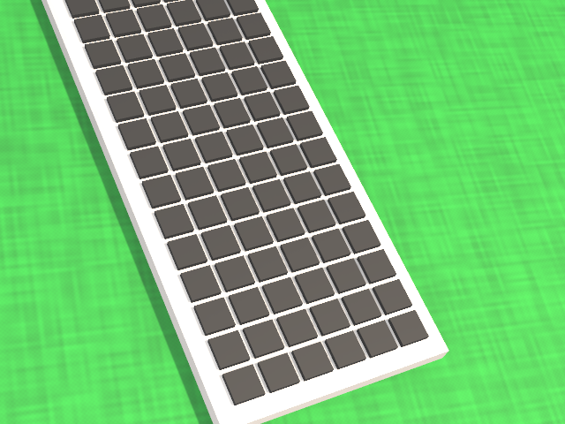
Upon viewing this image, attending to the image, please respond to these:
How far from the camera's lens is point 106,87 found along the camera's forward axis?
1.803ft

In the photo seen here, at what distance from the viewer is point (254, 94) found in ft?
1.874

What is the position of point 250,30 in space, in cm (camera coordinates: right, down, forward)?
(-1.9, -10.9, 59.6)

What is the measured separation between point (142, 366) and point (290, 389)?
7.4cm

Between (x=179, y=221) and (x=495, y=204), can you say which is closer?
(x=179, y=221)

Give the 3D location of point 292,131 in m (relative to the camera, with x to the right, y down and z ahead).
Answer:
(0.006, -0.046, 0.567)

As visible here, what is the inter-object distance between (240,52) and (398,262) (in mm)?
157

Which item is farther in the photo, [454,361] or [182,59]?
[182,59]

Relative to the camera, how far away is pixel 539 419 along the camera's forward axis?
526 mm

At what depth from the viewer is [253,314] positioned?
0.499 meters

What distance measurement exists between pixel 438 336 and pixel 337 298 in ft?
0.186

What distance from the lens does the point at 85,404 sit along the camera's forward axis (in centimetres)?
47.3

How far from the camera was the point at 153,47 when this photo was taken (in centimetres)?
57.5

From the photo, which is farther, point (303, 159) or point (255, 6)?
point (255, 6)

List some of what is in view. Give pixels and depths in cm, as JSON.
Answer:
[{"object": "keyboard", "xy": [243, 204], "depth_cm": 53.1}]

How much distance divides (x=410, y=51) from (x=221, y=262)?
0.217m

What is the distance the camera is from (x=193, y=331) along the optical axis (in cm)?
49.0

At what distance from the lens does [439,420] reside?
1.679 feet
